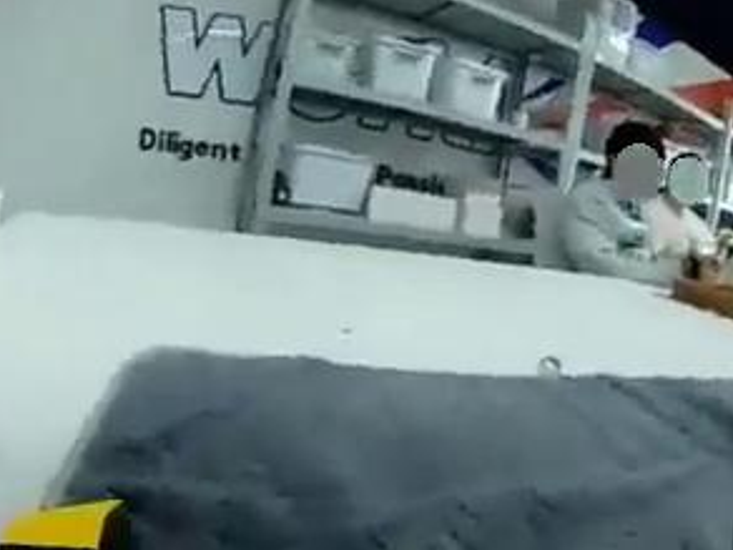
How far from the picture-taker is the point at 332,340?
0.481 meters

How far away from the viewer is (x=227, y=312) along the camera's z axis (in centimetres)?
51.0

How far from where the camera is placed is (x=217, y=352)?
0.382 metres

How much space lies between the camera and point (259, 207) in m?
2.191

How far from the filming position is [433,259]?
1.109 metres

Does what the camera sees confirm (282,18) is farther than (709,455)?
Yes

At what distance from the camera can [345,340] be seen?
487 millimetres

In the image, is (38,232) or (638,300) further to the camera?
(638,300)

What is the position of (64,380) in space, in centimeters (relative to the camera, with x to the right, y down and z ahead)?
(-19.7, 6.6, 29.9)

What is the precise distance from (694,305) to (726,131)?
9.560 feet

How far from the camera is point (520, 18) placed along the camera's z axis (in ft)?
7.800

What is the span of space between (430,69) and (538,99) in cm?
128.7

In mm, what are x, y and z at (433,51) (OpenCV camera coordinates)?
(273, -976, 2168)

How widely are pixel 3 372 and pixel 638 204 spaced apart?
1872 millimetres

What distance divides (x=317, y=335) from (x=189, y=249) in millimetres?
381

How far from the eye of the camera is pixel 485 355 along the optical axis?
511 millimetres

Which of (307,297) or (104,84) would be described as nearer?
(307,297)

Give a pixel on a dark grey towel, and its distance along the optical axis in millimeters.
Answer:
(445, 533), 216 millimeters
